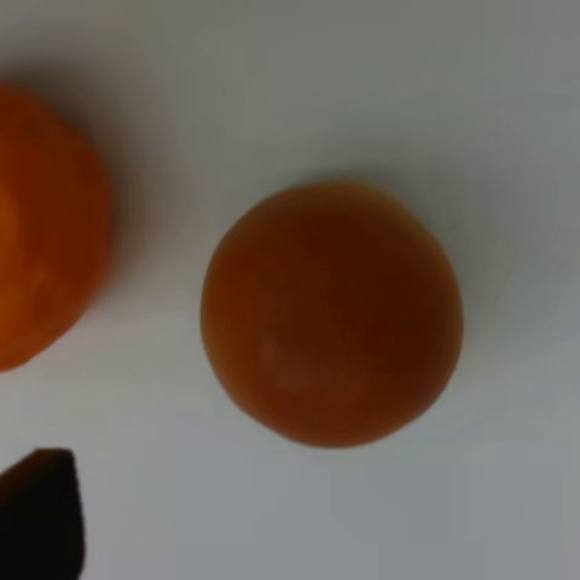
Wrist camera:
The true width of the peach is 67 mm.
The peach sits 163 mm from the camera.
